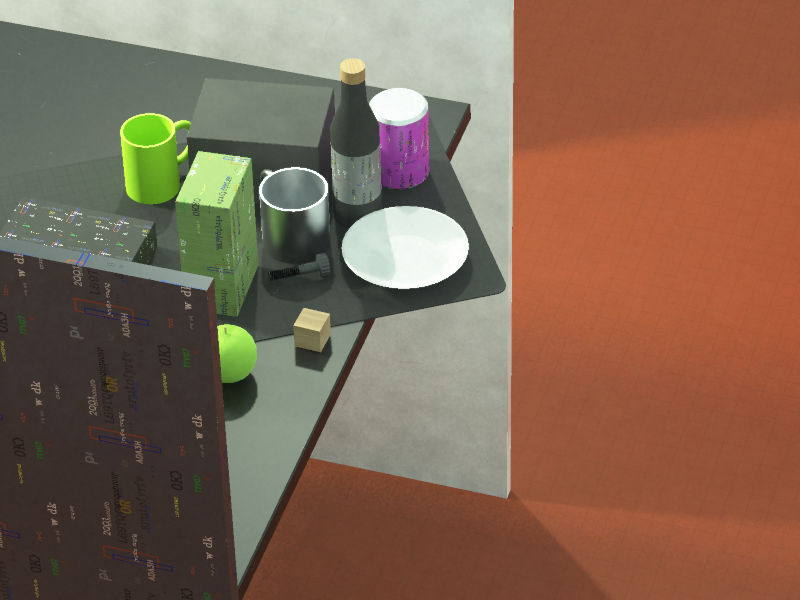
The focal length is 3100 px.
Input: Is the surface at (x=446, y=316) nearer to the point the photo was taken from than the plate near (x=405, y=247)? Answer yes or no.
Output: no
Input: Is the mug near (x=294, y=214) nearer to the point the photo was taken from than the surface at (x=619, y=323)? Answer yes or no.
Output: yes
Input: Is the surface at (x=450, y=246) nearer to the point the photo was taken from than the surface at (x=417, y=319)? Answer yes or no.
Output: yes
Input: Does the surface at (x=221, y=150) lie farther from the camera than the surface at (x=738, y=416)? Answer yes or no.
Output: no
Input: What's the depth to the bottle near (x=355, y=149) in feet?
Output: The camera is separated from the bottle near (x=355, y=149) by 12.3 feet.
